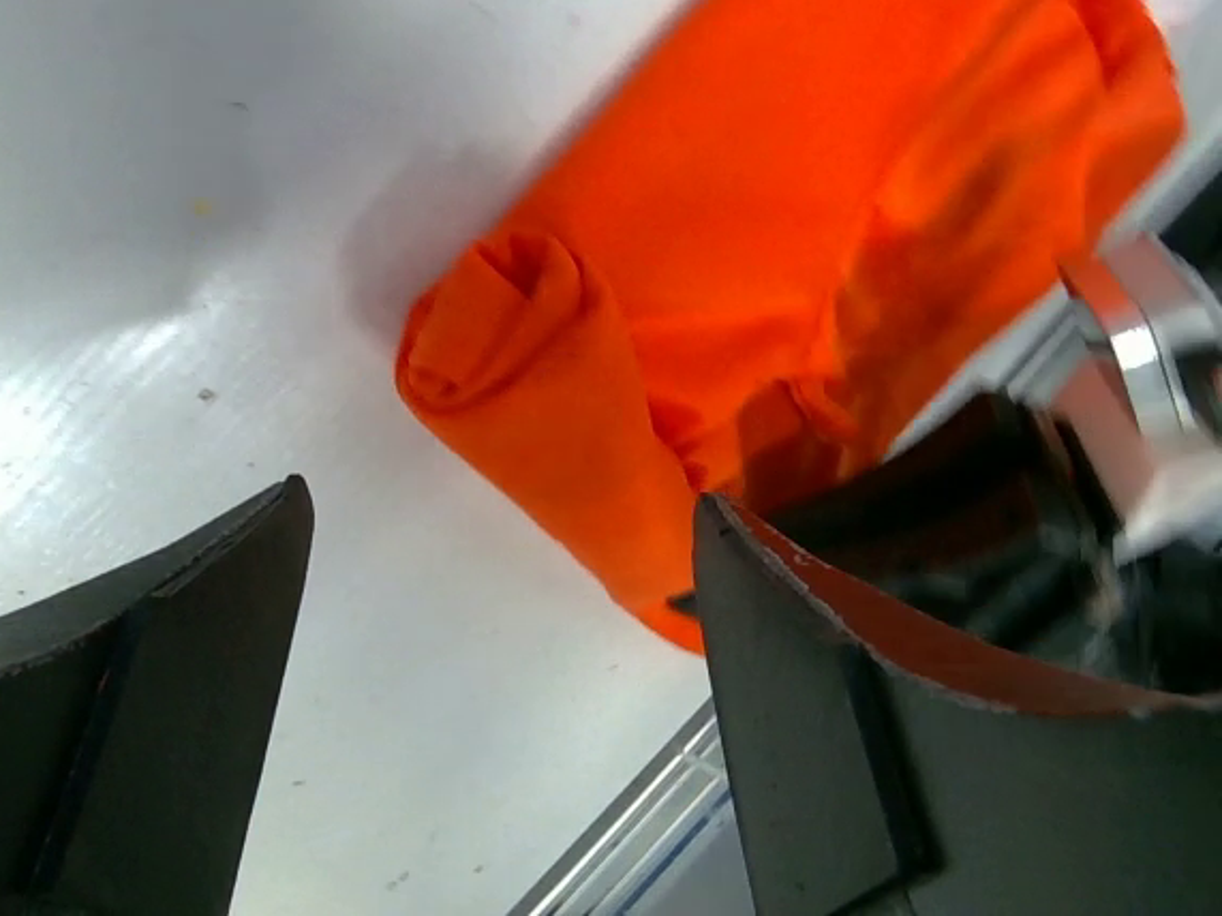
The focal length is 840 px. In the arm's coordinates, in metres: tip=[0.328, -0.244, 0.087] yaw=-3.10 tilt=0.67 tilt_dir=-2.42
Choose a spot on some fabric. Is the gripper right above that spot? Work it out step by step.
Fabric: at (914, 101)
Where the gripper would land: (349, 355)
Error right in the image ≈ 0.185 m
Error up in the image ≈ 0.050 m
Image right, in the arm's axes = (cos(yaw), sin(yaw)) = (cos(-3.10), sin(-3.10)) = (-0.999, -0.042)
Image up, in the arm's axes = (-sin(yaw), cos(yaw)) = (0.042, -0.999)
Move = error right · image right + error up · image up = 0.185 · (-0.999, -0.042) + 0.050 · (0.042, -0.999) = (-0.183, -0.058) m
New position = tip + move = (0.328, -0.244) + (-0.183, -0.058) = (0.145, -0.302) m
Length of the move = √((-0.183)² + (-0.058)²) = 0.192 m
Lined up (within 0.02 m)? 0.192 ≥ 0.02, so no
